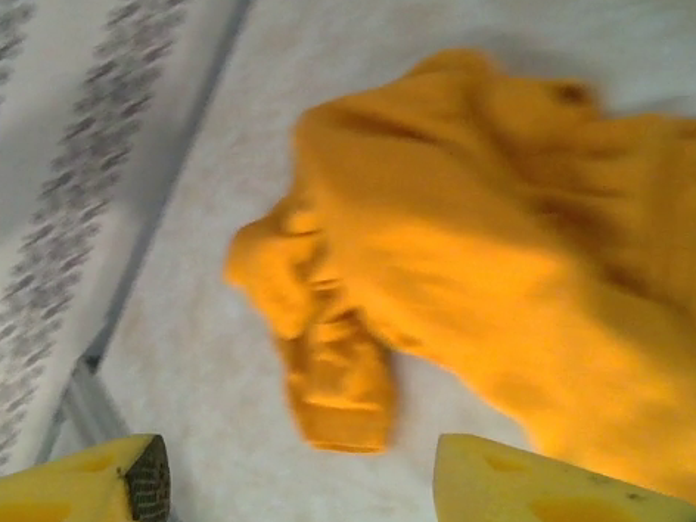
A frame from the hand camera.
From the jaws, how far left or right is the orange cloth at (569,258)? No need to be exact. right by 4 in
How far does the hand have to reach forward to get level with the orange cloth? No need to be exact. 5 in
